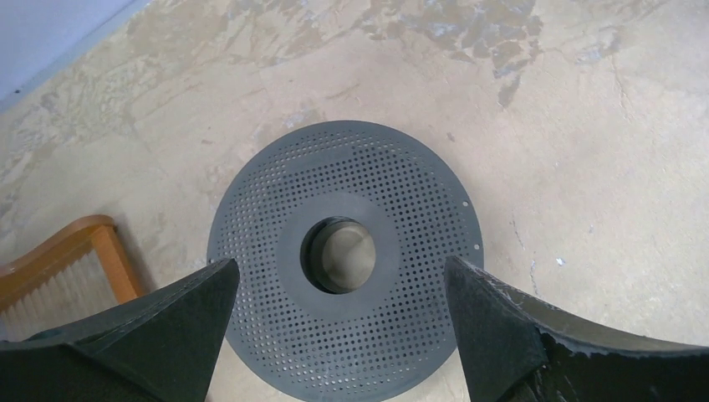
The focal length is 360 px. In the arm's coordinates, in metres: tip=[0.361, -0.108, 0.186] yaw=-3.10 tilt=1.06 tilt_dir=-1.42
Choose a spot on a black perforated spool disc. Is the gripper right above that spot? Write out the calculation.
Black perforated spool disc: pixel (348, 347)
Going straight down, the gripper lands at: (376, 273)
Offset right in the picture ~ -0.020 m
Offset up in the picture ~ -0.048 m
Picture right, in the arm's axes = (cos(yaw), sin(yaw)) = (cos(-3.10), sin(-3.10)) = (-0.999, -0.042)
Picture up, in the arm's axes = (-sin(yaw), cos(yaw)) = (0.042, -0.999)
Move = offset right * picture right + offset up * picture up = -0.020 * (-0.999, -0.042) + (-0.048) * (0.042, -0.999) = (0.018, 0.049) m
New position = tip + move = (0.361, -0.108) + (0.018, 0.049) = (0.379, -0.059) m
Length of the move = sqrt(0.018**2 + 0.049**2) = 0.052 m
Lined up (within 0.02 m)? 0.052 >= 0.02, so no
